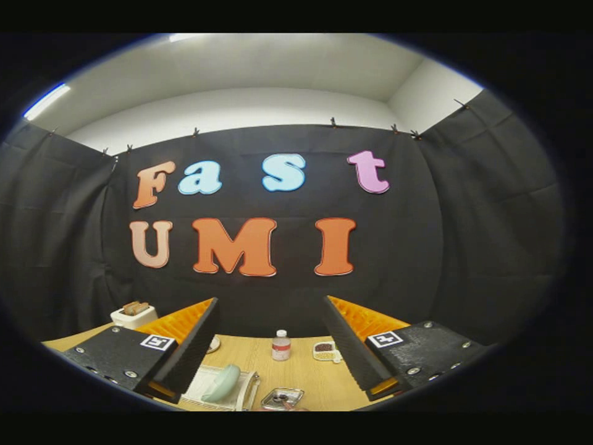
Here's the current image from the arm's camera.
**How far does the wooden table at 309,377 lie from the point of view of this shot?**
0.466 m

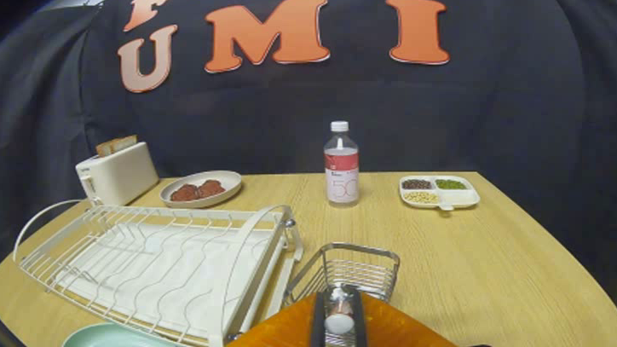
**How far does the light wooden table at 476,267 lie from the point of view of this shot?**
0.305 m

